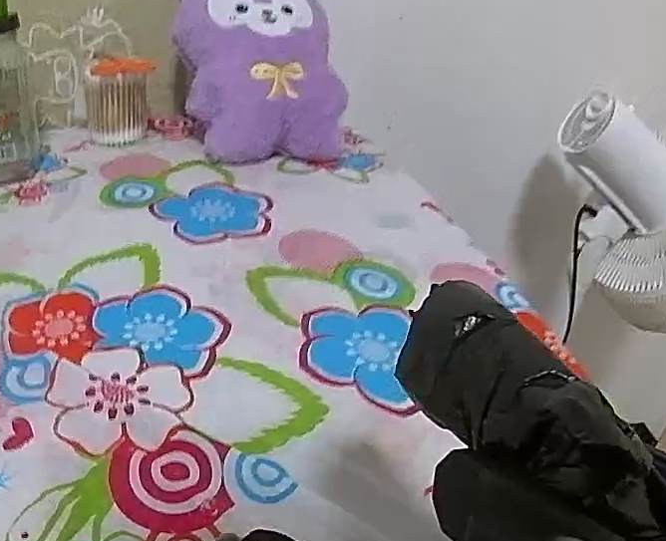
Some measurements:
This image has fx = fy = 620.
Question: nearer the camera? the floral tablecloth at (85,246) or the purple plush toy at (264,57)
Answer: The floral tablecloth.

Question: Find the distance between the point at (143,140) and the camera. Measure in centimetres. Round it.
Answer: Around 55 cm.

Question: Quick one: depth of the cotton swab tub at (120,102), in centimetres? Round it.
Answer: Around 52 cm.

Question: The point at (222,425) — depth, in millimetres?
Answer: Around 254 mm.

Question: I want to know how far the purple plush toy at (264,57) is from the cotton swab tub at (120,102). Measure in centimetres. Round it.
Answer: Around 13 cm.

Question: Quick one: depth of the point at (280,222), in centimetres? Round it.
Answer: Around 42 cm.

